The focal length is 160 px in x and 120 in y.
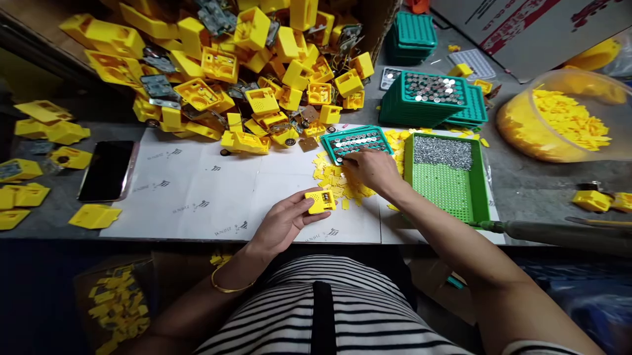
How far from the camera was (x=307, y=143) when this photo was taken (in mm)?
342

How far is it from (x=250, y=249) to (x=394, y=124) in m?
0.43

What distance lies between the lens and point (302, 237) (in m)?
0.30

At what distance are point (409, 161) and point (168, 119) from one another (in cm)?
45.2

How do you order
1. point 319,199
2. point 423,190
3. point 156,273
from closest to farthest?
point 319,199 → point 423,190 → point 156,273

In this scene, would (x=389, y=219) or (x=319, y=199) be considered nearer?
(x=319, y=199)

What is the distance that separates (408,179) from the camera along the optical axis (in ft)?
1.07

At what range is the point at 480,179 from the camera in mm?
318

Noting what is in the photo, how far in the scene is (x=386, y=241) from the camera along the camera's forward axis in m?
0.30

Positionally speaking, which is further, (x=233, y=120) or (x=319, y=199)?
(x=233, y=120)

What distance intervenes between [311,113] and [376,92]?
0.21 metres

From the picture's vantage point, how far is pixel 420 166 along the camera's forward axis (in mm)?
335

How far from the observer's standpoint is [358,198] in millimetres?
321

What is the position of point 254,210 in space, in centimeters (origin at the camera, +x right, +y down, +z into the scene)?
(-12.7, 8.4, 30.8)

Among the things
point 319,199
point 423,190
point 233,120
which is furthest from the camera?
point 423,190

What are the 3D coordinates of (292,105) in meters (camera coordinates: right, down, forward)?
(-0.048, -0.170, 0.282)

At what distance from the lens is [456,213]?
0.32m

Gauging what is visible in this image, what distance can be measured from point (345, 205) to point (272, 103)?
275mm

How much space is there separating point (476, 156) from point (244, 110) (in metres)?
0.49

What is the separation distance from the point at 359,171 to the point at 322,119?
0.17 m

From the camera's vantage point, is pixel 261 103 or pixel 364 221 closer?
pixel 261 103

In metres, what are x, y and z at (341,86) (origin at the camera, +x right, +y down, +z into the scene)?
(0.042, -0.234, 0.307)

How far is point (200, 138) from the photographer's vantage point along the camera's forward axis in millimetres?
345
